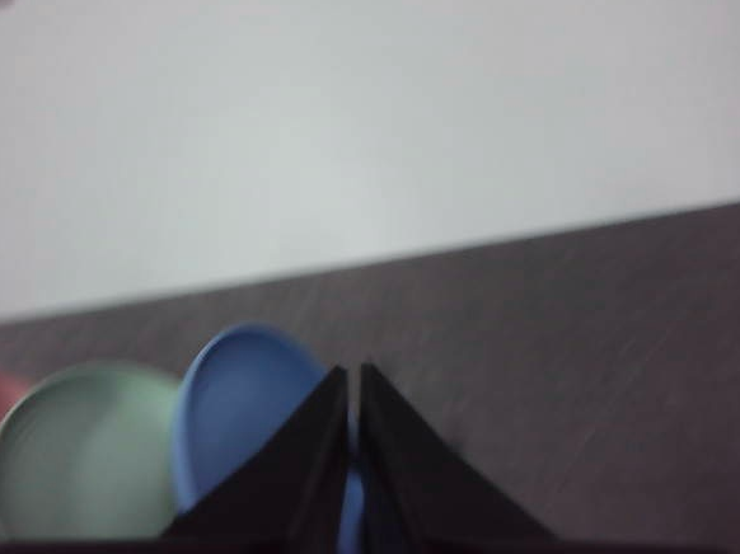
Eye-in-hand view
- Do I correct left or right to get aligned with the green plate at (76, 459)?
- left
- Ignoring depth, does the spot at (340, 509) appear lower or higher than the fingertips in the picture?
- lower
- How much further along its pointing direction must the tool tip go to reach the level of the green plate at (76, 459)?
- 25.3 cm
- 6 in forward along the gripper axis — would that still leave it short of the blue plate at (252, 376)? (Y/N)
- Y
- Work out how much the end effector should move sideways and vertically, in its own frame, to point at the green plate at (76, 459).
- left: 21.2 cm, then down: 24.3 cm
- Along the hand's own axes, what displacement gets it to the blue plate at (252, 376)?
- left: 7.3 cm, then down: 16.9 cm, then forward: 25.5 cm
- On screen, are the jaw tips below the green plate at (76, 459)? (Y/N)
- N
